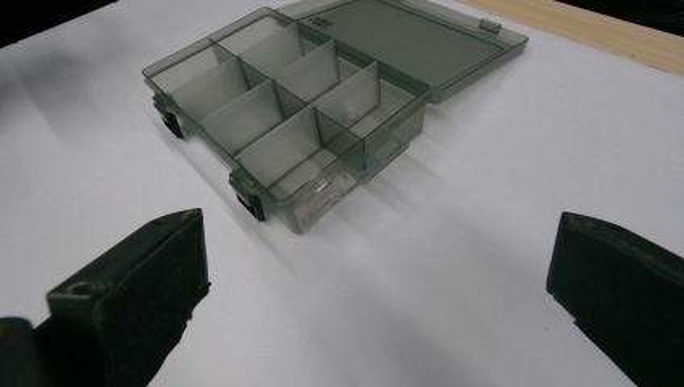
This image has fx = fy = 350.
real distance point (518,300) to point (304,295) (cm)	11.8
real distance point (478,310) to point (268,49) (cm)	25.5
real distance point (494,302) to point (16,279) (cm)	30.3
